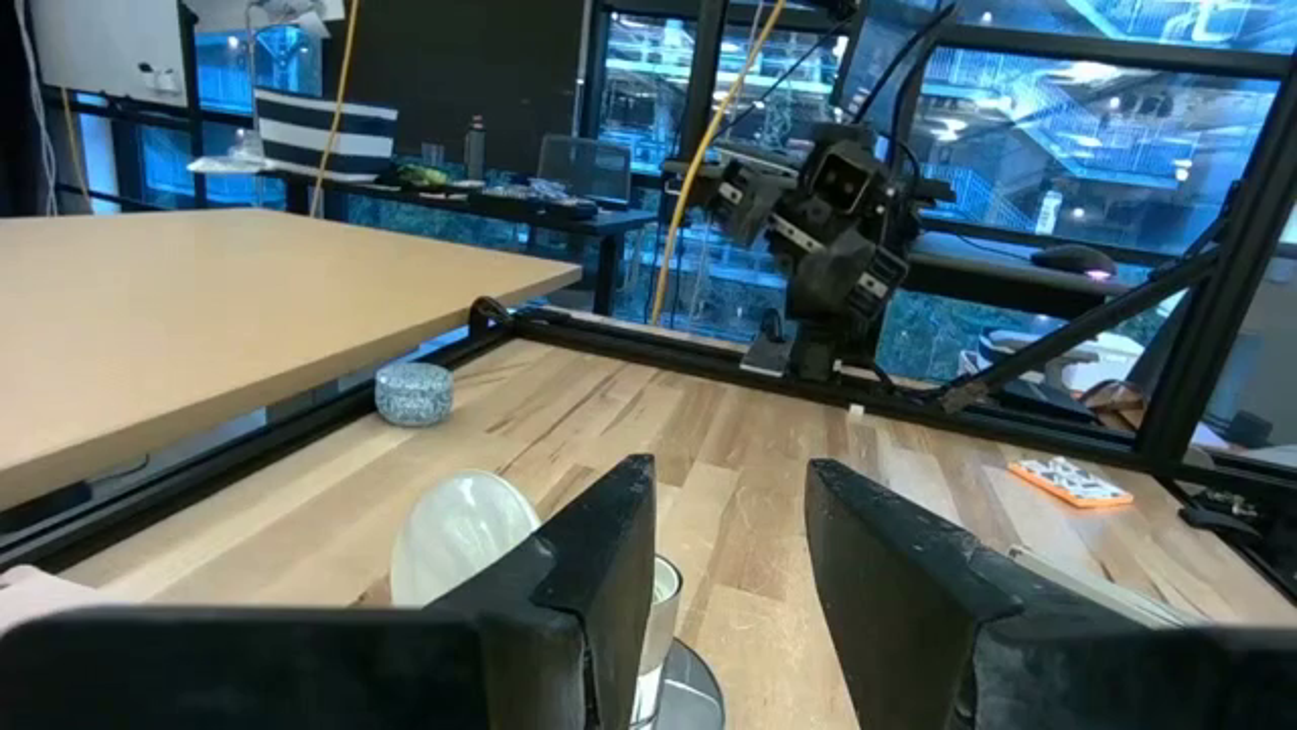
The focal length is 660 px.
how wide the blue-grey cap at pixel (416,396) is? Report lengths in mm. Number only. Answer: 62
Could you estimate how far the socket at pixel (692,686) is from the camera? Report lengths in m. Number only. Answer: 0.314
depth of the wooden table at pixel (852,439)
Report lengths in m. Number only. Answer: 0.654
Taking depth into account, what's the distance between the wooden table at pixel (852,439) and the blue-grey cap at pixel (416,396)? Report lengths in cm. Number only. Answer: 41.1
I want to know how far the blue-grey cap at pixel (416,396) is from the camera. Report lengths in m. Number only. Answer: 0.528
